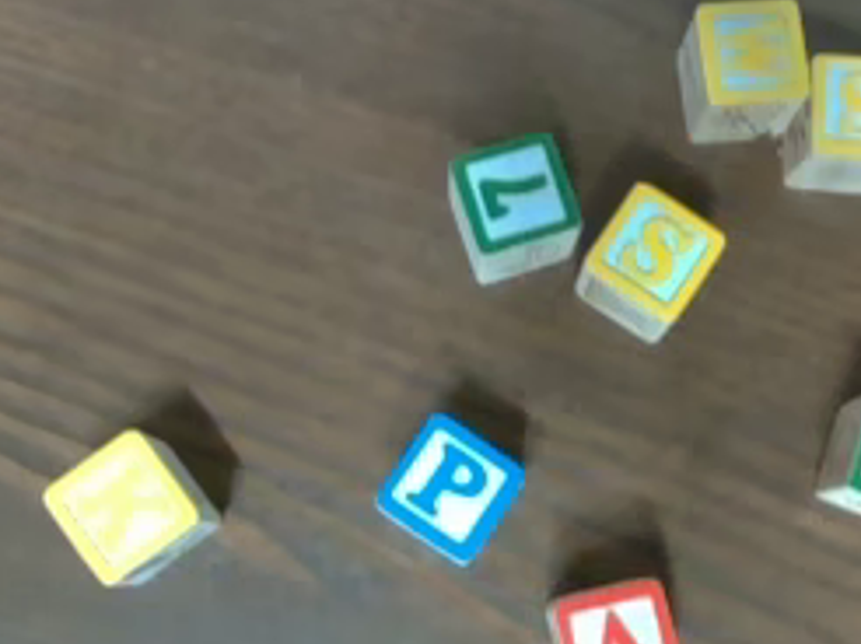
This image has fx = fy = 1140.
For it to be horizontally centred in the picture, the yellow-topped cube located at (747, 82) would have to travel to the left.
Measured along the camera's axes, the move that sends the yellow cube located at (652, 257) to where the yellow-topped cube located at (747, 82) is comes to 2.8 cm to the right, 5.1 cm up and 0.9 cm forward.
